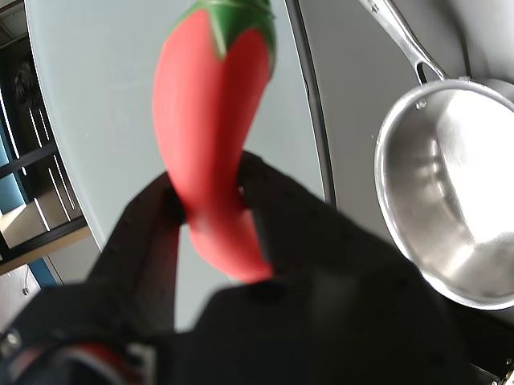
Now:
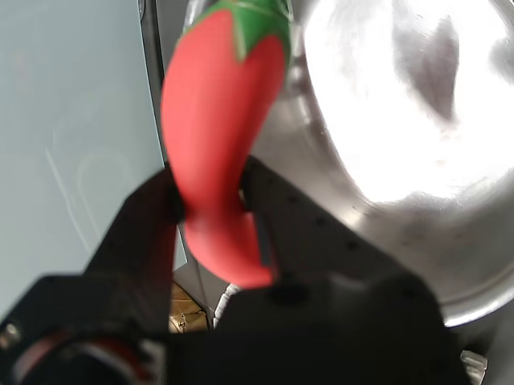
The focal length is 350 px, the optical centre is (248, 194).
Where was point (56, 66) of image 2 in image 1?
[248, 142]
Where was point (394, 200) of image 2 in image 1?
[493, 241]
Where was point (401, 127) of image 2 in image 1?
[496, 195]
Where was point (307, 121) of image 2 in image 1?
[443, 193]
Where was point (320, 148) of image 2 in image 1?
[450, 210]
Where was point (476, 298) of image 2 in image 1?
out of view
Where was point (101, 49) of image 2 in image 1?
[282, 130]
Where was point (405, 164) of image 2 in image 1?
[499, 218]
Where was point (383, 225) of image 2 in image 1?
[486, 257]
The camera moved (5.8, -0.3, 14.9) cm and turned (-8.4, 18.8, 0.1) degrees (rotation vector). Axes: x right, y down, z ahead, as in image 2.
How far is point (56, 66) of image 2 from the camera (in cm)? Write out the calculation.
Match in image 1: (248, 142)
Lens distortion: too large to triangulate
Depth ≈ 32.6 cm
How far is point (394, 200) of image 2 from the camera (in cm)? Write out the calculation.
Match in image 1: (493, 241)
Lens distortion: too large to triangulate
Depth ≈ 23.3 cm
